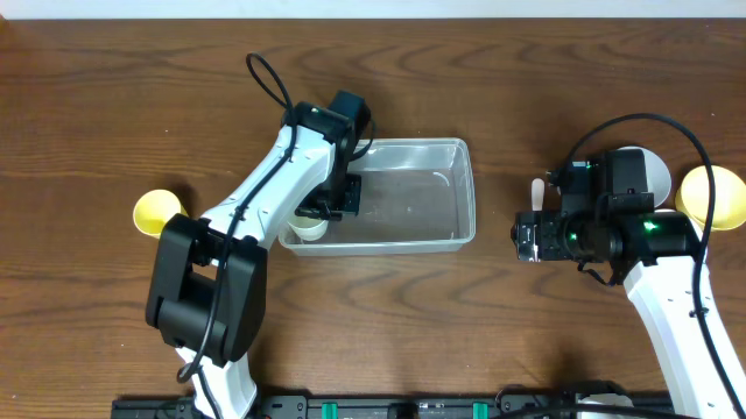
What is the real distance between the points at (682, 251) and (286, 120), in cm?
42.7
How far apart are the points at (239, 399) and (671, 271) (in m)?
0.499
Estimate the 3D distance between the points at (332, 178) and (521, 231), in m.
0.260
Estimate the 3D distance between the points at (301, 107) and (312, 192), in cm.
14.7
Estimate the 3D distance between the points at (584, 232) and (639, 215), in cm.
11.0
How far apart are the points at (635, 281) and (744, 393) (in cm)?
12.4
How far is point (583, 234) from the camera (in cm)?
64.1
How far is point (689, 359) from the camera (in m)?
0.449
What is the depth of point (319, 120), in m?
0.611
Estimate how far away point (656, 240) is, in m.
0.512
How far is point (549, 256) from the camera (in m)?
0.690
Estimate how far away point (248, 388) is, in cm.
67.1
